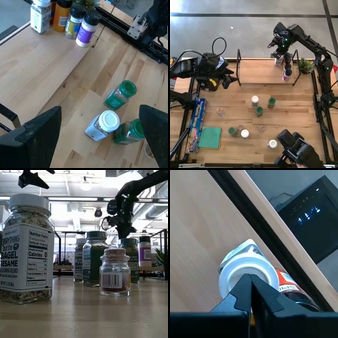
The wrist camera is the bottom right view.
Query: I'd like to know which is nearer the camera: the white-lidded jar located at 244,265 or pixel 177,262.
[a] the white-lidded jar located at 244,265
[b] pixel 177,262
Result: a
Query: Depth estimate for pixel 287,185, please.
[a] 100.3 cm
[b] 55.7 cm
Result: a
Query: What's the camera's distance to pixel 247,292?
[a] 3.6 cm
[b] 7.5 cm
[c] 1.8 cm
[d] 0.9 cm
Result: b
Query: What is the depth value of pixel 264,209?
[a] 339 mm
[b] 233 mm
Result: b
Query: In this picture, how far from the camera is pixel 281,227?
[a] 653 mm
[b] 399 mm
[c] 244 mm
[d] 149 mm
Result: c
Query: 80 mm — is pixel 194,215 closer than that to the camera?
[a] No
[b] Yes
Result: a
